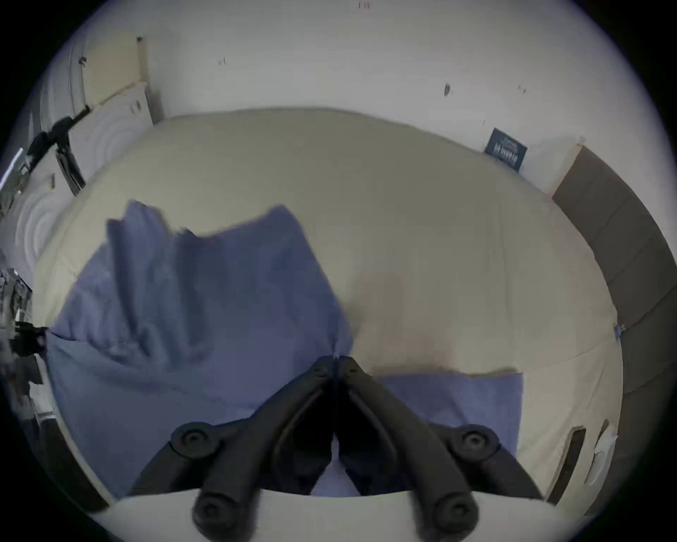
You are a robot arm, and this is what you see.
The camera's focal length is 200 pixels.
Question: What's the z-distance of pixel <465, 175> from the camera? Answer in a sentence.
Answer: I'd estimate 37.1 cm.

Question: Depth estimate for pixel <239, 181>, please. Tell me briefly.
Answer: Depth: 29.0 cm.

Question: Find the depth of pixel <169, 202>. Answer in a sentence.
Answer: The camera is 26.1 cm from pixel <169, 202>.

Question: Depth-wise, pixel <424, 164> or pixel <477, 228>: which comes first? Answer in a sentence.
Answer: Pixel <477, 228> is the nearer one.

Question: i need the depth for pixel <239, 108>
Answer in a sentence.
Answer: Its depth is about 67.6 cm.

